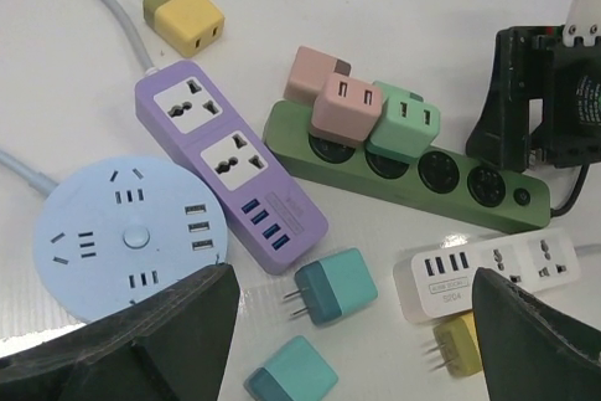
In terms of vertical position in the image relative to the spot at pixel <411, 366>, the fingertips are further up.
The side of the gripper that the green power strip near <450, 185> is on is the right.
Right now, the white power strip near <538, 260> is 28.6 centimetres from the gripper tips.
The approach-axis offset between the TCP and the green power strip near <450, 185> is 18.5 centimetres.
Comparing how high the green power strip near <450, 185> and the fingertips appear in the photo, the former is higher.
